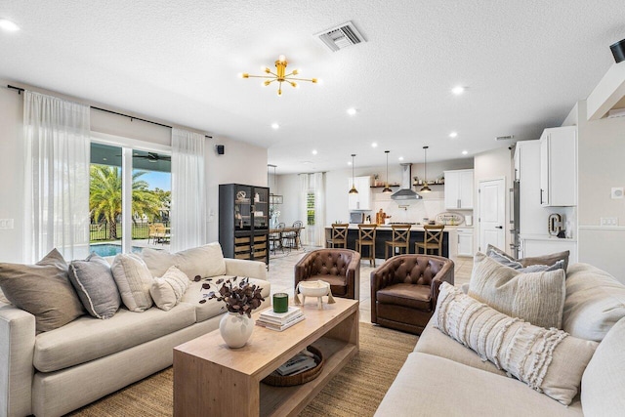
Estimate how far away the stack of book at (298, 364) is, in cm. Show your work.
Edges: (274, 372), (315, 355)
Real size ≈ 30.1 cm
Size in the image = √((315 − 274)² + (372 − 355)²) = 44 px
Focal length ≈ 310 px
Distance from the camera = focal length × real size ÷ size in the image = 310 × 30.1 ÷ 44 = 212.1 cm
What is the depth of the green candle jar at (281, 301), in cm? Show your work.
Edges: (280, 292), (280, 313)
Real size ≈ 14.6 cm
Size in the image = 313 − 292 = 21 px
Distance from the camera = focal length × real size ÷ size in the image = 310 × 14.6 ÷ 21 = 215.5 cm
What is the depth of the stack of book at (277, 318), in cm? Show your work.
Edges: (256, 319), (304, 318)
Real size ≈ 32.4 cm
Size in the image = √((304 − 256)² + (319 − 318)²) = 48 px
Distance from the camera = focal length × real size ÷ size in the image = 310 × 32.4 ÷ 48 = 209.2 cm
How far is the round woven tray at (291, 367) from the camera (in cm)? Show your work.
Edges: (267, 385), (317, 348)
Real size ≈ 40.1 cm
Size in the image = √((317 − 267)² + (385 − 348)²) = 62 px
Distance from the camera = focal length × real size ÷ size in the image = 310 × 40.1 ÷ 62 = 200.5 cm
